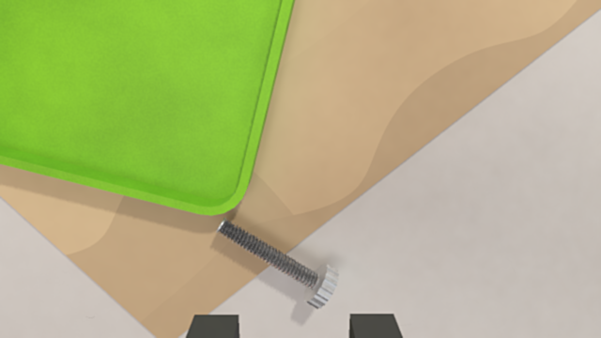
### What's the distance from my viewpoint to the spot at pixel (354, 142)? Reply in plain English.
16.5cm, roughly.

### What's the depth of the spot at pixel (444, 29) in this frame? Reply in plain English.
15.3cm from the camera.

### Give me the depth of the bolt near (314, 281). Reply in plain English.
16.9cm.

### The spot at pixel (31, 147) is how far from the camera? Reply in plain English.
Its depth is about 16.4cm.

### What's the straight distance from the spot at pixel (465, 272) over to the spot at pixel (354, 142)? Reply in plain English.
Roughly 8.5cm.

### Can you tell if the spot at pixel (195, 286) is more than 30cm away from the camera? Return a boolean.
false

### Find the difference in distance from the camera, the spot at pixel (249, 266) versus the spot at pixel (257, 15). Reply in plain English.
Around 3.2cm deeper.

